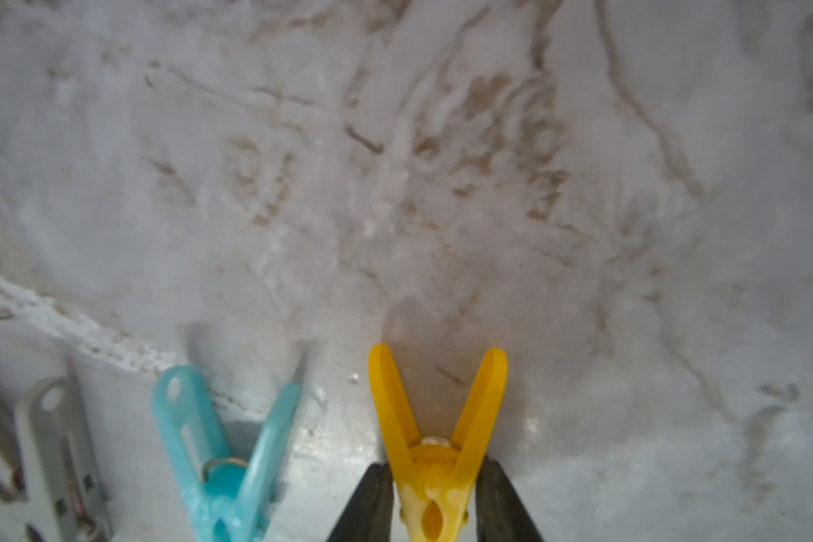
According to the wrist camera, the yellow clothespin seen at (434, 466) sits relative to the claw's center line at 1.2 cm up.
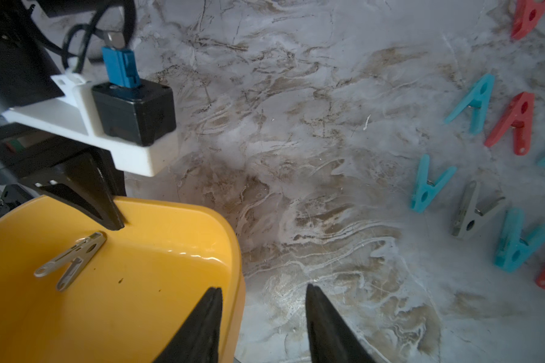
According to the wrist camera, the teal clothespin seen at (476, 99) sits relative to the claw's center line at 6.5 cm up.
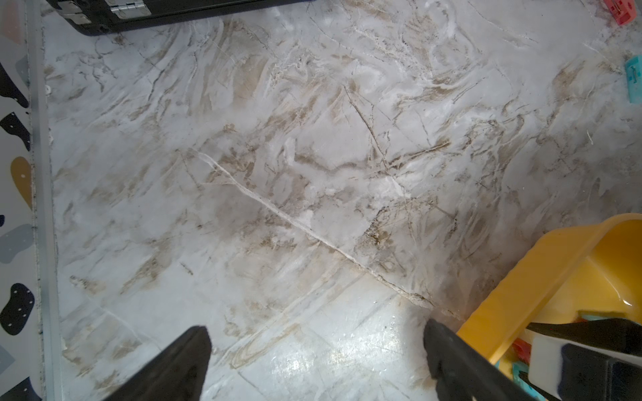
According to the wrist camera, the black case seen at (92, 15) sits relative to the claw's center line at 14.6 cm up.
